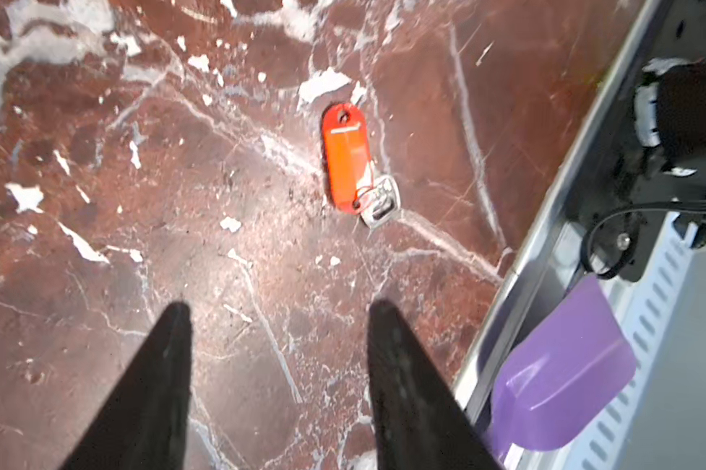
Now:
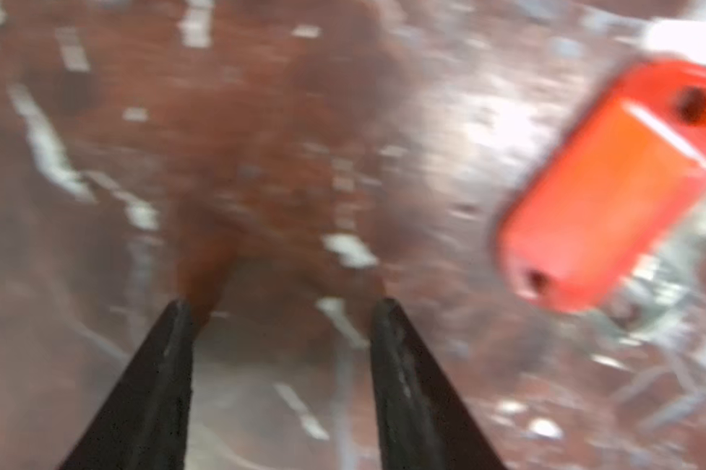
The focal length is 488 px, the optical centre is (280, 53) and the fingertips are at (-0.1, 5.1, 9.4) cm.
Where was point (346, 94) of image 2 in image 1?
[205, 159]
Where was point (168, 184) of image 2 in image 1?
[144, 234]
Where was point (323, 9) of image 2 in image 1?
[184, 130]
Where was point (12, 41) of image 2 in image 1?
[52, 203]
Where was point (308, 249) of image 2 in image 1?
[213, 233]
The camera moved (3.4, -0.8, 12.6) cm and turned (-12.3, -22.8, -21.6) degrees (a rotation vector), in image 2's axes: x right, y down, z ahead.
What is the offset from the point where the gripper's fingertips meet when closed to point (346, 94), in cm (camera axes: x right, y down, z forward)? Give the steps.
Same point in image 1: (205, 159)
Lens distortion: small
Corrected for the turn = (205, 159) rotated by (12.3, 22.8, 21.6) degrees = (384, 56)
Parallax in x = 384 - 346 = 38 px
Pixels from centre = 384 - 280 = 104 px
Depth = (focal length * move right - pixels from centre * move ahead) / parallax = (488 * 3.4 - 104 * 12.6) / 38 = (1659.2 - 1310.4) / 38 = 348.8 / 38 = 9.2 cm
Right of the camera = (x - centre x) * depth / focal length = (346 - 280) * 9.2 / 488 = 1.2 cm
Down from the camera = (y - centre y) * depth / focal length = (94 - 53) * 9.2 / 488 = 0.8 cm
Offset = (right, down, depth) - fingertips = (1.2, 0.8, 9.2) - (-0.1, 5.1, 9.4) = (1.3, -4.3, -0.2) cm
If I closed now, would that point be between the fingertips? no
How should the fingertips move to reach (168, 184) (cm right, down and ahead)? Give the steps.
Same point in image 1: (144, 234)
Lens distortion: small
Corrected for the turn = (144, 234) rotated by (12.3, 22.8, 21.6) degrees = (307, 96)
Parallax in x = 307 - 168 = 139 px
Pixels from centre = 307 - 280 = 27 px
Depth = (focal length * move right - pixels from centre * move ahead) / parallax = (488 * 3.4 - 27 * 12.6) / 139 = (1659.2 - 340.2) / 139 = 1319 / 139 = 9.5 cm
Right of the camera ≈ -2.2 cm
Down from the camera ≈ 2.4 cm
Offset = (right, down, depth) - fingertips = (-2.2, 2.4, 9.5) - (-0.1, 5.1, 9.4) = (-2.1, -2.7, 0.1) cm
If I closed now, would that point be between the fingertips? no
